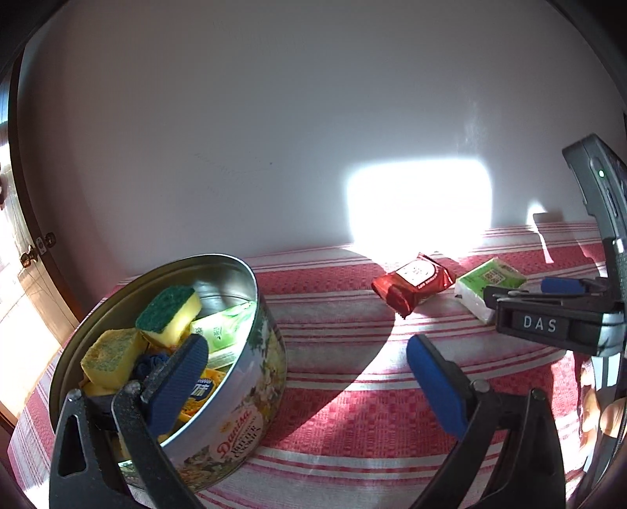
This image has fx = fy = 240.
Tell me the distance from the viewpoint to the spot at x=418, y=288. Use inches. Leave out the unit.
7.7
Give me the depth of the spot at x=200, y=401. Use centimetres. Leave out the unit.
15.5
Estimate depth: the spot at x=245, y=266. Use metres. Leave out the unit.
0.209
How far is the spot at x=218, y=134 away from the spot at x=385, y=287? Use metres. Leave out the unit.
0.306
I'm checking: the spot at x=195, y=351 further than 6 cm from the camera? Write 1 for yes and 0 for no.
1
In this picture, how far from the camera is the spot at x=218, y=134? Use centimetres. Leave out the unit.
29.5
